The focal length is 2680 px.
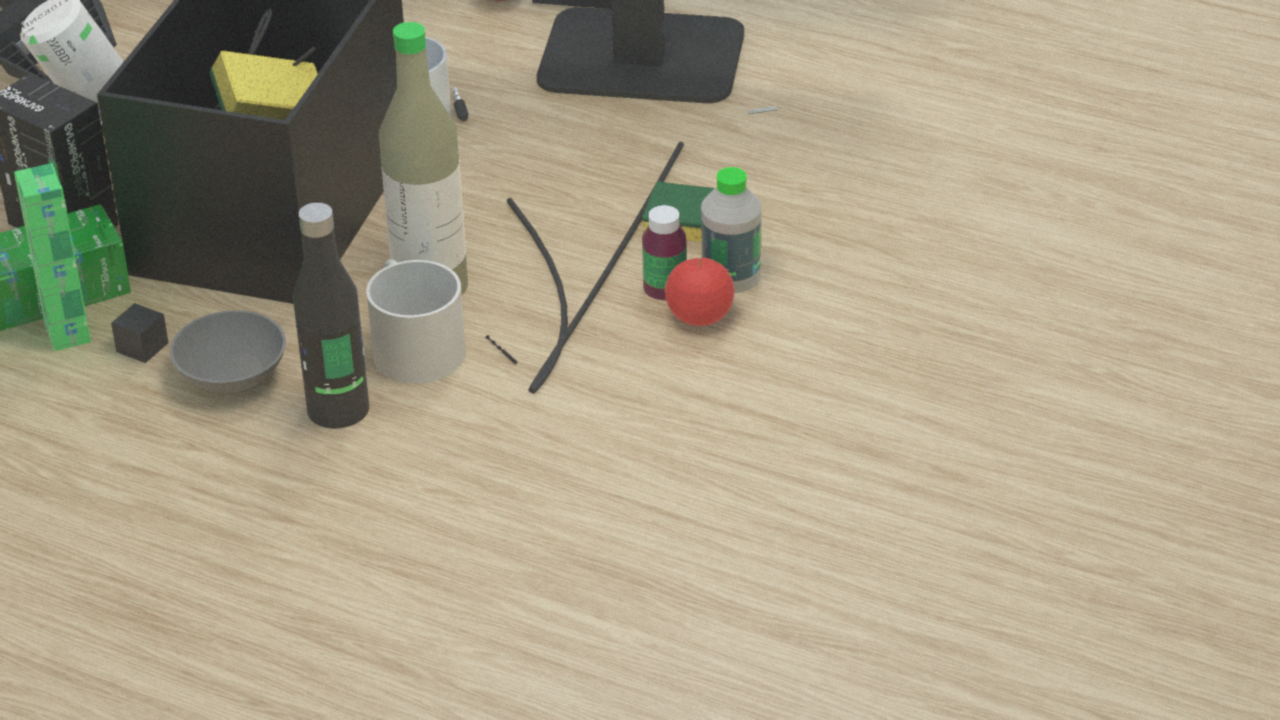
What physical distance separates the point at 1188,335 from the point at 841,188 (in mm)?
414

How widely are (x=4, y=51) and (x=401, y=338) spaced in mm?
671

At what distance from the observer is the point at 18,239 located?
2674mm

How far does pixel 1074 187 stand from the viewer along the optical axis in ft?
9.263

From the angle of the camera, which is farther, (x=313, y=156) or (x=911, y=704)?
(x=313, y=156)

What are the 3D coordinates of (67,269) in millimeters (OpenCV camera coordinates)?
(-553, -87, 2588)

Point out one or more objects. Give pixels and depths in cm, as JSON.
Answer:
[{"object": "mug", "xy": [416, 321], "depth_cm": 254.3}, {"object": "monitor", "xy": [641, 53], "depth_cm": 299.4}]

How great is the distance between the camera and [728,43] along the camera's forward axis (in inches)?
119.54

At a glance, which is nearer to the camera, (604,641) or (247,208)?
(604,641)

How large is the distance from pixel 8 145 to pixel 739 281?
29.76 inches

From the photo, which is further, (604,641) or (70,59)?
(70,59)

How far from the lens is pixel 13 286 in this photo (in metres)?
2.642

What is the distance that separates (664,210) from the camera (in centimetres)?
265.1

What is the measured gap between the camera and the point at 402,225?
2626mm

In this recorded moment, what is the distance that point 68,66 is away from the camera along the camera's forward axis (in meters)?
2.804

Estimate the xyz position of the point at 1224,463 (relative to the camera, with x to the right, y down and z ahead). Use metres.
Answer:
(0.541, 0.096, 2.478)

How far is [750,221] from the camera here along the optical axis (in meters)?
2.644

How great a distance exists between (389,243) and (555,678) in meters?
0.576
